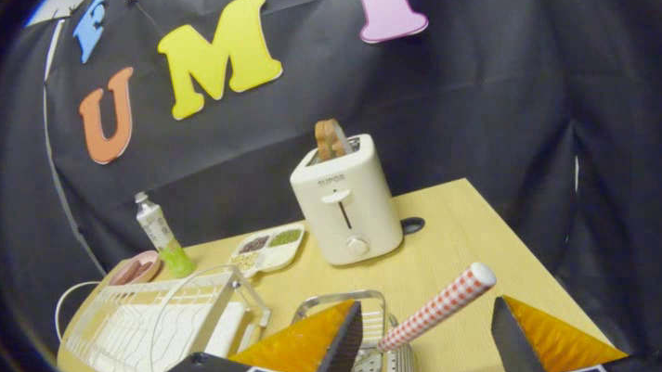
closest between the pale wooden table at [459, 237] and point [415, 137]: The pale wooden table at [459, 237].
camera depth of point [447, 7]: 550 mm.
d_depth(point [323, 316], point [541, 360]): 66 mm.
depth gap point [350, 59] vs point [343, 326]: 504 mm.
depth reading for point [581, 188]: 565 mm.
